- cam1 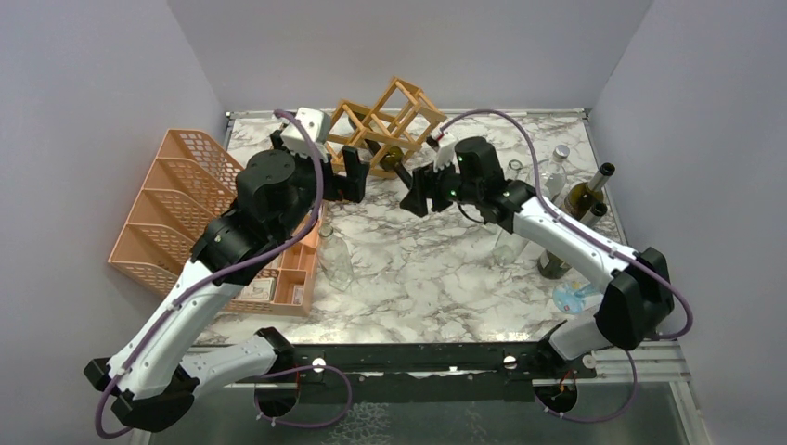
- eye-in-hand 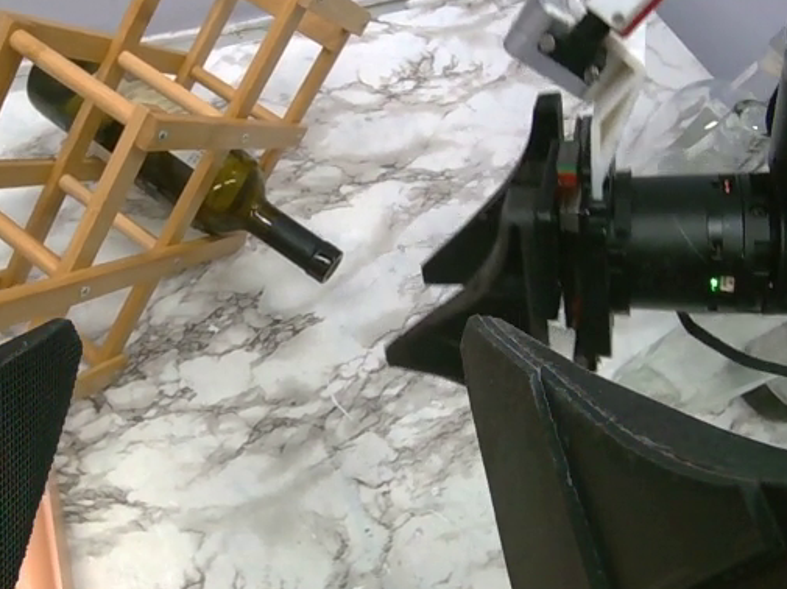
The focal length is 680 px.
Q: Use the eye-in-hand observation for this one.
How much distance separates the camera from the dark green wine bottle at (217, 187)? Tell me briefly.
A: Depth: 51 cm.
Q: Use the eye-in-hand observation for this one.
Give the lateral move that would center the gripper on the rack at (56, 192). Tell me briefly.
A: 18 cm left to line up with the rack at (56, 192).
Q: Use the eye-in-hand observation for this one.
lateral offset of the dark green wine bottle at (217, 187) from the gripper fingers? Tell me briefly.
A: Roughly 5 cm left for the dark green wine bottle at (217, 187).
